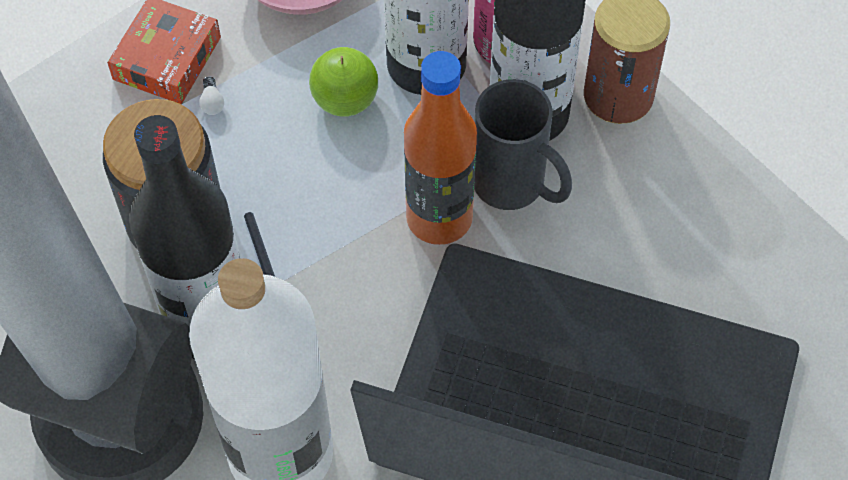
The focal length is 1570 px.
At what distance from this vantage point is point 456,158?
50.13 inches

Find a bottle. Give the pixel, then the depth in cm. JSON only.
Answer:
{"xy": [178, 223], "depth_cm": 115.8}

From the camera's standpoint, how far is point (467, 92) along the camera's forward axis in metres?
1.472

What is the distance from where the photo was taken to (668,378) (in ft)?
4.326

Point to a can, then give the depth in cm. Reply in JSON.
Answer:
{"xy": [625, 58], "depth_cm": 136.0}

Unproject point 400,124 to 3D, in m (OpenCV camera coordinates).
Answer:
(-0.022, -0.107, 1.455)

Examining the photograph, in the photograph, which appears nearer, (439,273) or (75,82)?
(439,273)

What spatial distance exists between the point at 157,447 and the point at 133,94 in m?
0.372

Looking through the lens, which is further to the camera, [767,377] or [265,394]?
[767,377]

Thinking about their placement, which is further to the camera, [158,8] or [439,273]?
[158,8]

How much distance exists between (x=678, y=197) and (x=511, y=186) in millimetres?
159

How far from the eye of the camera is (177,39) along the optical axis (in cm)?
146.6

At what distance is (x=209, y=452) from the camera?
1301 millimetres

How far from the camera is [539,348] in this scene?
133.2cm

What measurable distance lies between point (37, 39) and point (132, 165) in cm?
124.0

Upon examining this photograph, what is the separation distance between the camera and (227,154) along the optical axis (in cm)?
144.0

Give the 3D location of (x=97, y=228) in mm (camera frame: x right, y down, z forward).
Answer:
(-292, -10, 1404)

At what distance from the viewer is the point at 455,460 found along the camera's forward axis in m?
1.196

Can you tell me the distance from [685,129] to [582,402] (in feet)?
0.981
